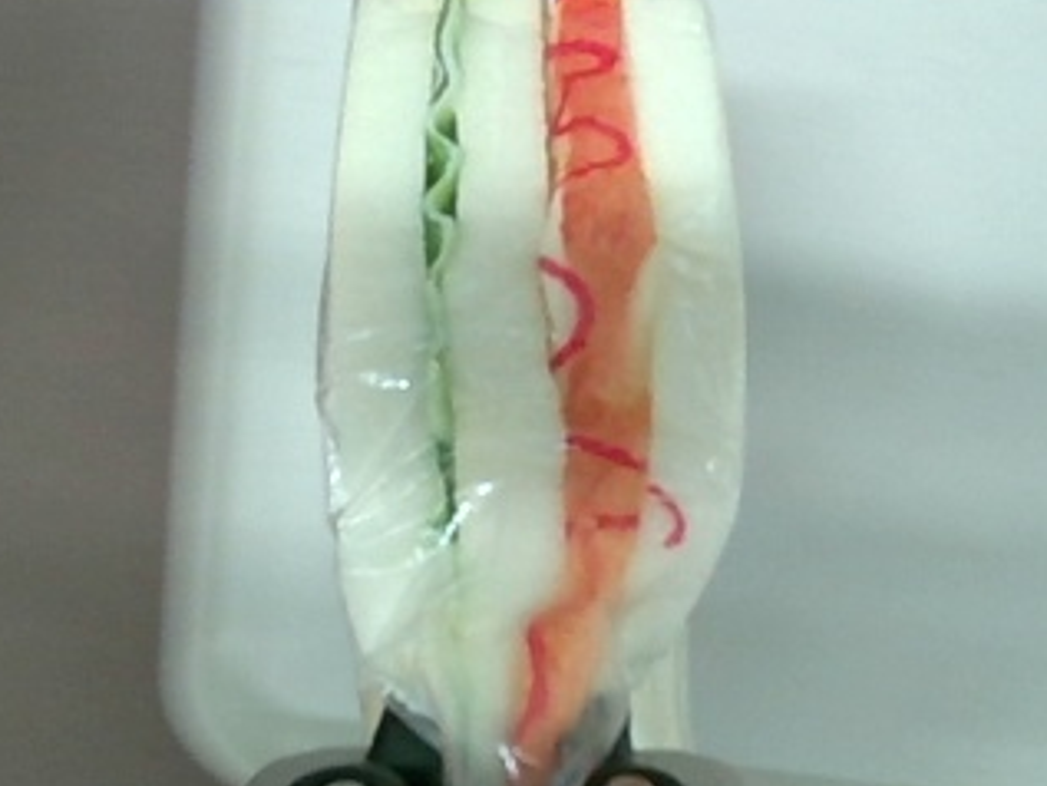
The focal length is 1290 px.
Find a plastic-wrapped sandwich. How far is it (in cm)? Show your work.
Location: (533, 275)
Endpoints: (322, 406), (741, 406)
Span in the image = 741 − 322 = 419 px
Physical span ≈ 4.2 cm
Distance from the camera = focal length × physical span / span in the image = 1290 × 4.2 / 419 = 12.9 cm
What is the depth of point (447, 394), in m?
0.127
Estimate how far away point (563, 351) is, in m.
0.129
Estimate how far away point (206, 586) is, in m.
0.324
